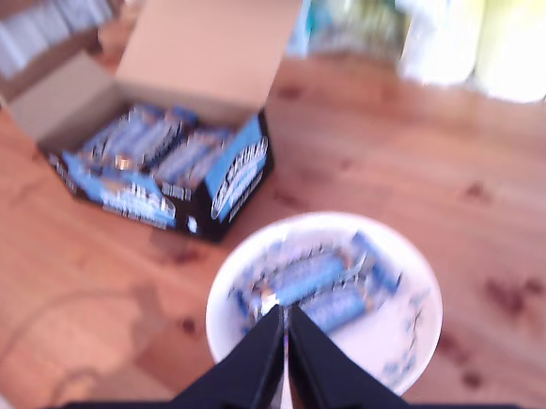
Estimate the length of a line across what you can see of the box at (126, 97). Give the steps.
Actual size ≈ 28.9 cm
Opposite edges: (36, 82), (266, 122)
Apparent size = √((266 - 36)² + (122 - 82)²) = 233 px
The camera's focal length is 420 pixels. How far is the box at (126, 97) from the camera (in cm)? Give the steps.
Depth = focal length × actual size / apparent size = 420 × 28.9 / 233 = 52.1 cm
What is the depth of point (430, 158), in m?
0.51
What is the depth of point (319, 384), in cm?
8.4
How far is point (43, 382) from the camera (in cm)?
38.6
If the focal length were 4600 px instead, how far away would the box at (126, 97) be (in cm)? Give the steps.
Depth = focal length × actual size / apparent size = 4600 × 28.9 / 233 = 570.6 cm
